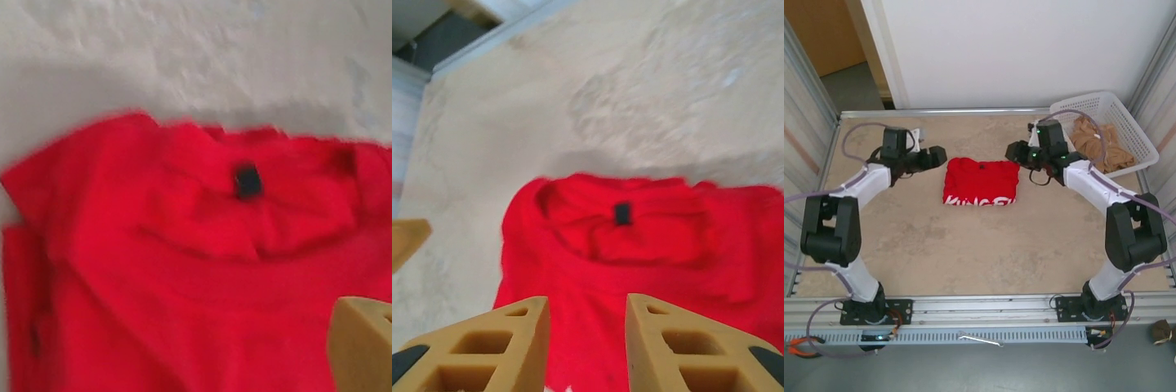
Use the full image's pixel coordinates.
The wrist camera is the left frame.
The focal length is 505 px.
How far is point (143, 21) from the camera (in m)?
0.277
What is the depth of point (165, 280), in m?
0.198
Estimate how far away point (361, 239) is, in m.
0.260
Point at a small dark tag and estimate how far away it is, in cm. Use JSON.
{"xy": [245, 179], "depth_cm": 25.2}
